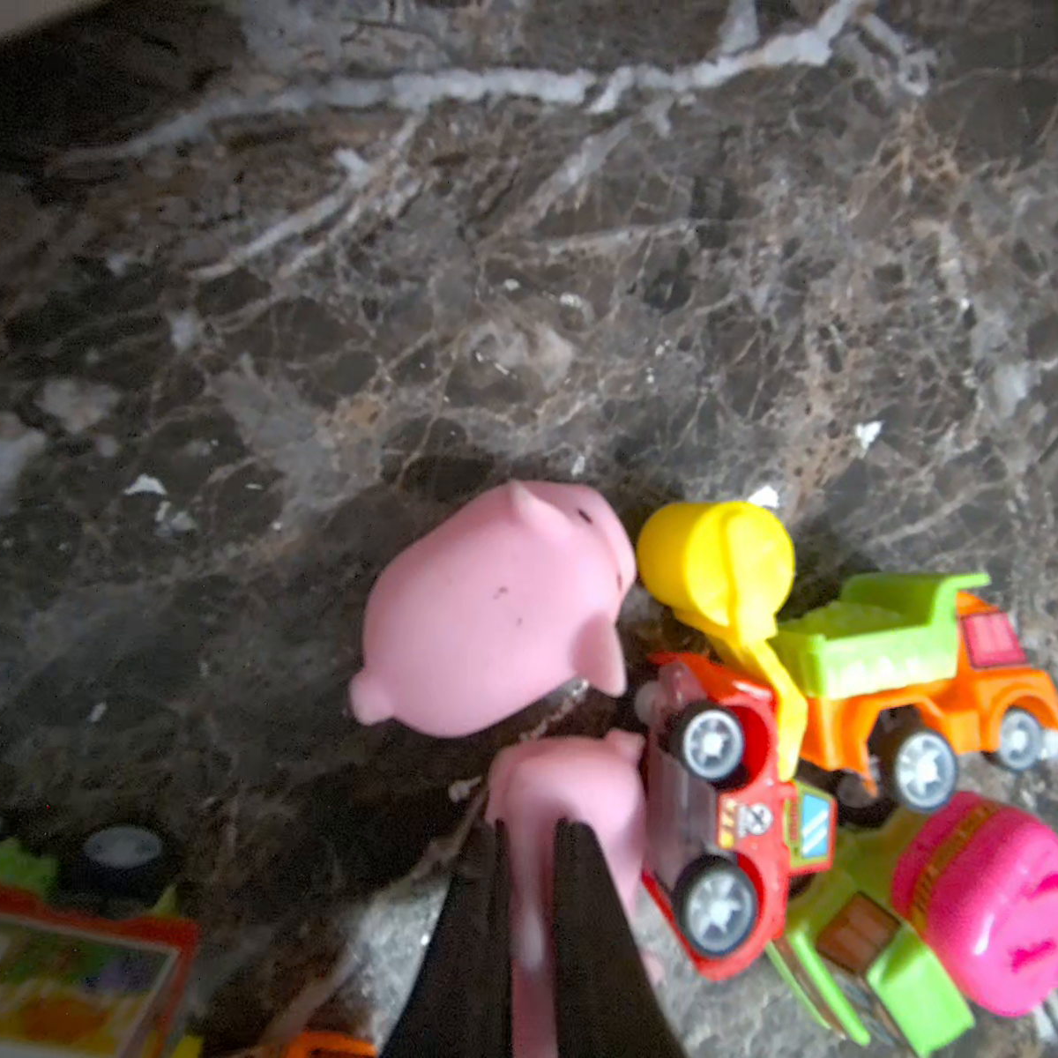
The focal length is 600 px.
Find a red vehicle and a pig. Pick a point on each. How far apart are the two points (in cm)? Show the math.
Red vehicle: at (736, 828), depth ~ 9.3 cm
Pig: at (495, 604), depth ~ 8.7 cm
Difference across the image ~ 5.0 cm
Depth difference = 9.3 - 8.7 = 0.6 cm
Straight-line distance = sqrt(difference across the image**2 + depth difference**2) = sqrt(5.0**2 + 0.6**2) = 5.0 cm
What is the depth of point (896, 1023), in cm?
10.0
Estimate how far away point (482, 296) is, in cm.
11.1
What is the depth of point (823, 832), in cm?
10.5
